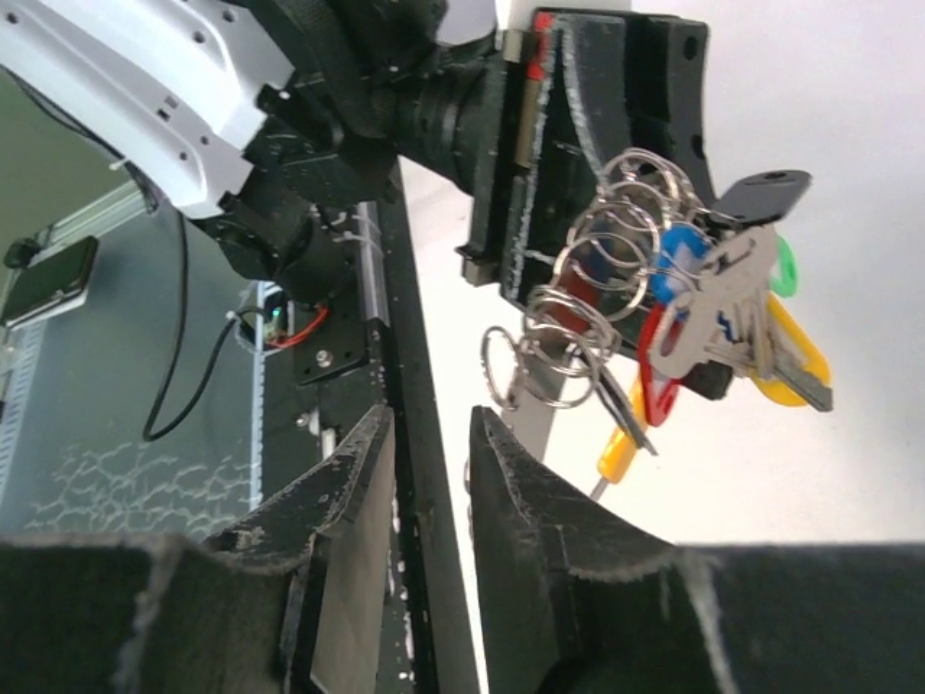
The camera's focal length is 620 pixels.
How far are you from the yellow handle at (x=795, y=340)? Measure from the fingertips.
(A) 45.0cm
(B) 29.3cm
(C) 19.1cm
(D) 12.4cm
D
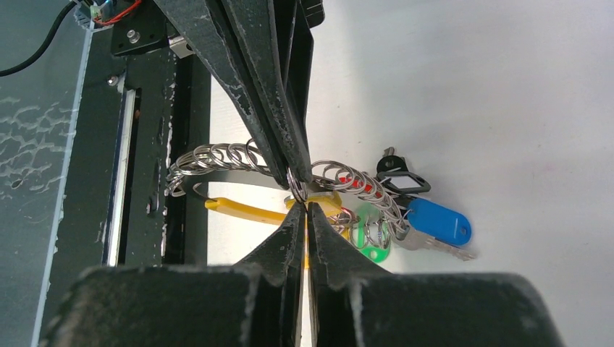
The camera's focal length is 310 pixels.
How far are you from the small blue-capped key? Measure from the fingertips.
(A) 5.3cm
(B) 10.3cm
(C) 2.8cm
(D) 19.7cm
B
